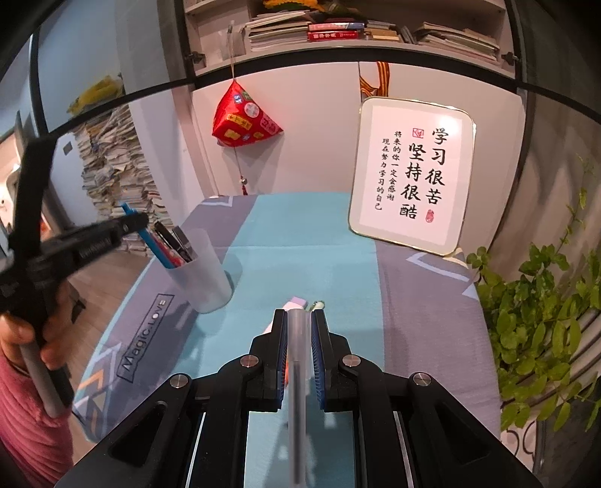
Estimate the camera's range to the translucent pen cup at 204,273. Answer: Looks like 26.5 cm.
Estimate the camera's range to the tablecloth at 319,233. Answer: Looks like 40.0 cm.
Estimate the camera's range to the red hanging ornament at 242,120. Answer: Looks like 49.4 cm.
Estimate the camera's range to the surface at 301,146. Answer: Looks like 62.6 cm.
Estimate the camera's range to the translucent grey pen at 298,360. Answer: Looks like 10.8 cm.
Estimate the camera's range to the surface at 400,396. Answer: Looks like 6.3 cm.
